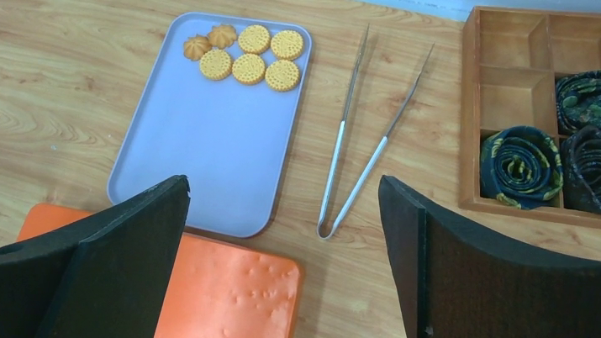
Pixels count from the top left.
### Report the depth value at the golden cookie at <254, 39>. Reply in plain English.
In camera coordinates, the golden cookie at <254, 39> has a depth of 52.6 centimetres.

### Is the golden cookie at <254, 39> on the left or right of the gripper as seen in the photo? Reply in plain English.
Measured against the claw, the golden cookie at <254, 39> lies left.

